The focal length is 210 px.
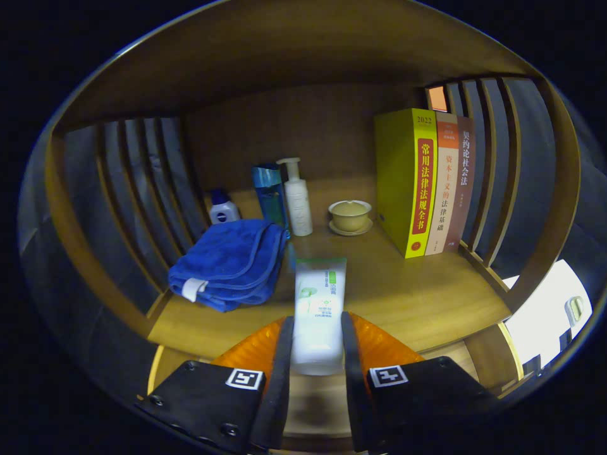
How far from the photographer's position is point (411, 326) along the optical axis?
200 millimetres

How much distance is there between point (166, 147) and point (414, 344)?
547mm

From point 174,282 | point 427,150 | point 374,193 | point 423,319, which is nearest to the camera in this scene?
point 423,319

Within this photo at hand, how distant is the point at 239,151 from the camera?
40.7 cm

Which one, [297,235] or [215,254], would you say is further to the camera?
[297,235]

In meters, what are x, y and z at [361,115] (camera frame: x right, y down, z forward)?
(0.116, -0.267, 0.358)

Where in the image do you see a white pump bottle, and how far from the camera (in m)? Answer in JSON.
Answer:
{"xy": [298, 199], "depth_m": 0.412}

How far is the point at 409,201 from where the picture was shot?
0.29 m

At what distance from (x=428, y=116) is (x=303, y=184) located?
0.27 metres

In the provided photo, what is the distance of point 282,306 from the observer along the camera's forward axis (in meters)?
0.27

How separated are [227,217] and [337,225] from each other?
241 millimetres

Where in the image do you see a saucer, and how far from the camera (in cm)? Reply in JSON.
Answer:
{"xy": [350, 215], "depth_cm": 38.1}

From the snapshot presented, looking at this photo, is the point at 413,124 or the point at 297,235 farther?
the point at 297,235

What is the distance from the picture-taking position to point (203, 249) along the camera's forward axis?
309mm

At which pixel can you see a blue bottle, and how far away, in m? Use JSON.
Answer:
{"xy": [270, 193], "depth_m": 0.381}

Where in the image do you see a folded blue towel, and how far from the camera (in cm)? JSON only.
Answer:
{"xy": [229, 261], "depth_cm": 28.2}

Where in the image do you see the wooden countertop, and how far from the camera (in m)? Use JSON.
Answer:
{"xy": [413, 297], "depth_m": 0.242}

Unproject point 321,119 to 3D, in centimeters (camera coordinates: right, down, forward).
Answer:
(3.3, -25.3, 36.8)

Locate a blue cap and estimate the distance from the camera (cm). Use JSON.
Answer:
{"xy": [220, 196], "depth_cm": 42.4}

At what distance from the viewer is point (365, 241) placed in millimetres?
400

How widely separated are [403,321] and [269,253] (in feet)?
0.72

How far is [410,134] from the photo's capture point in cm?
23.2

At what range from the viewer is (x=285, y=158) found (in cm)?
37.3
